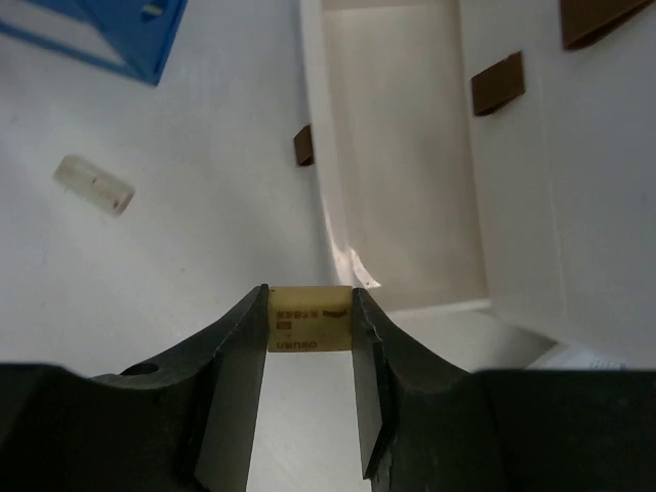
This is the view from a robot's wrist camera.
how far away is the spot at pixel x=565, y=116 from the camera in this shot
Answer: 165 millimeters
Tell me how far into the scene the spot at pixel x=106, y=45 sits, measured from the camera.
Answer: 258 millimeters
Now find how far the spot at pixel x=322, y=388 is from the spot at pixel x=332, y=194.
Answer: 163 millimeters
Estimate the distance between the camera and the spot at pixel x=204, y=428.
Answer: 71 millimeters
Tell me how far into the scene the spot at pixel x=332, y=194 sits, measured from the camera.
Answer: 247 millimeters
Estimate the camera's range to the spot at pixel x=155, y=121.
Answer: 313 millimeters
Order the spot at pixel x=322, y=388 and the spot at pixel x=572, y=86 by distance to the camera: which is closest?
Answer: the spot at pixel x=572, y=86
